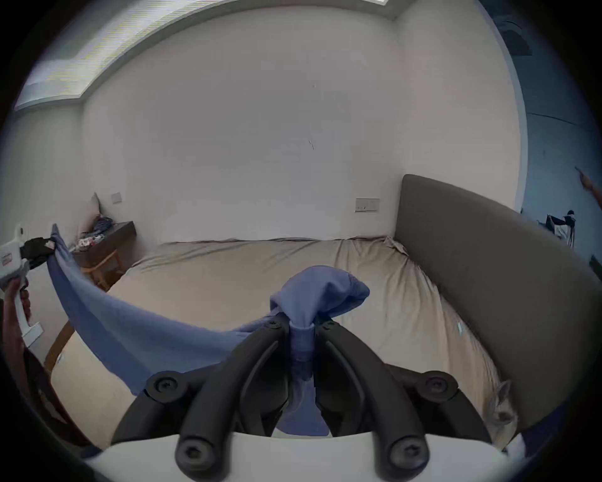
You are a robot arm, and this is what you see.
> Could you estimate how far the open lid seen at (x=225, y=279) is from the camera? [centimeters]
No open lid in view, so I can't say.
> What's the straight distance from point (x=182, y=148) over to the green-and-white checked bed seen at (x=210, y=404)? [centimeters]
I can't spot any green-and-white checked bed.
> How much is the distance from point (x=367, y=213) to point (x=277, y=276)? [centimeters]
77.8 centimetres
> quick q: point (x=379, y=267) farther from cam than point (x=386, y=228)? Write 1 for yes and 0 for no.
0
